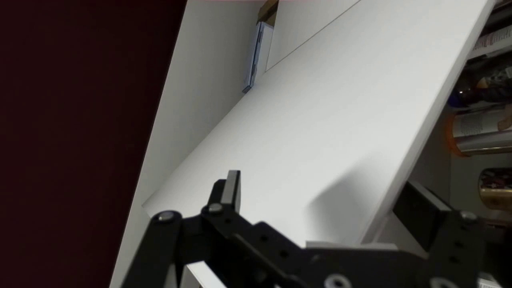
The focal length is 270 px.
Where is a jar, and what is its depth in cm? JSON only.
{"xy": [496, 188], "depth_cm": 46.3}
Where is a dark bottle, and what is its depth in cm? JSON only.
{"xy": [493, 86], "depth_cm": 40.4}
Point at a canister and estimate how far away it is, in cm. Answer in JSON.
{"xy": [482, 132], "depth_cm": 40.3}
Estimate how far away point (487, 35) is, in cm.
38.6
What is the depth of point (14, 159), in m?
1.109
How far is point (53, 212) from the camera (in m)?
1.140
